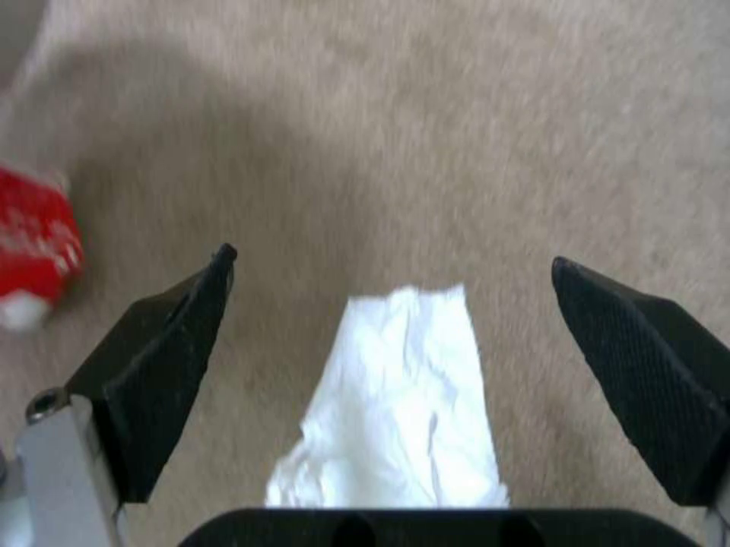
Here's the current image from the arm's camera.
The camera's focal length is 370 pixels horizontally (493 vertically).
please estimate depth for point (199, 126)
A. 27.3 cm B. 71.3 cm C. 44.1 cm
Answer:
A. 27.3 cm
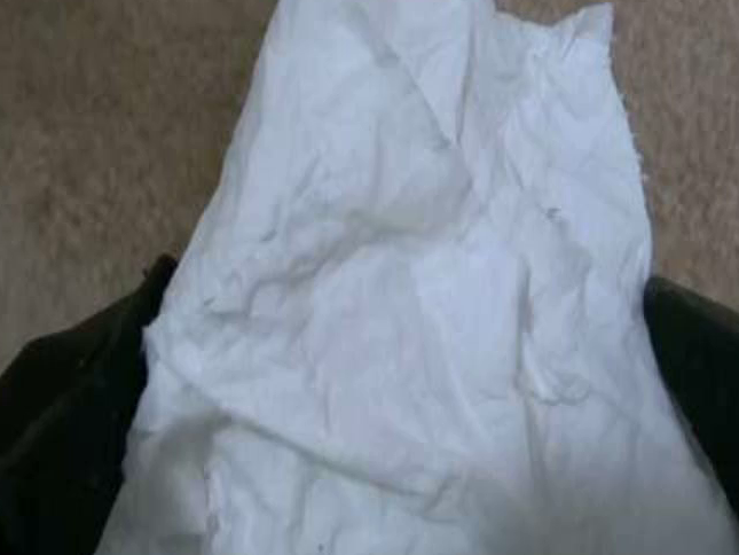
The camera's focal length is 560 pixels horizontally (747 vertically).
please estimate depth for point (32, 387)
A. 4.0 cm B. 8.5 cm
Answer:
B. 8.5 cm
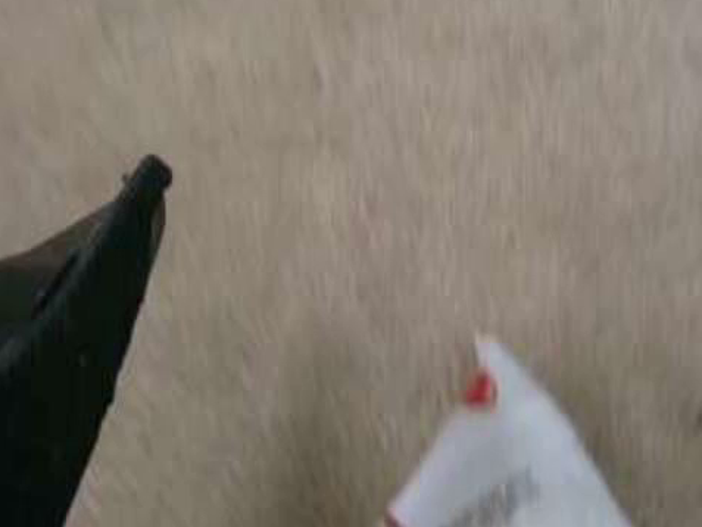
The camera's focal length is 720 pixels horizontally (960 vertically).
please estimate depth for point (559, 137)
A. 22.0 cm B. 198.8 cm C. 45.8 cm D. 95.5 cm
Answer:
A. 22.0 cm
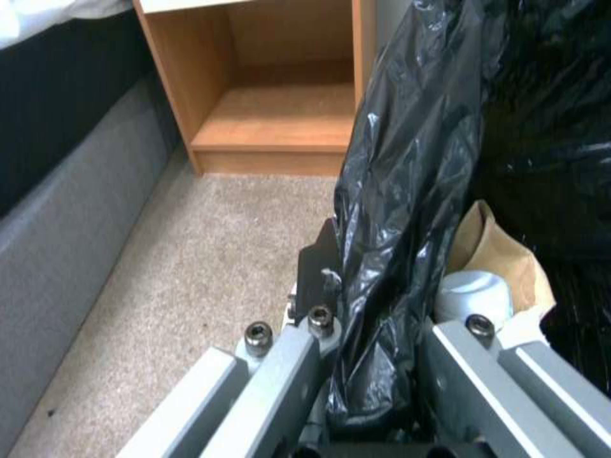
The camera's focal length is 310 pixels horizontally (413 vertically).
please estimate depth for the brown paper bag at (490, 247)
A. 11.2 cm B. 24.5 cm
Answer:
B. 24.5 cm
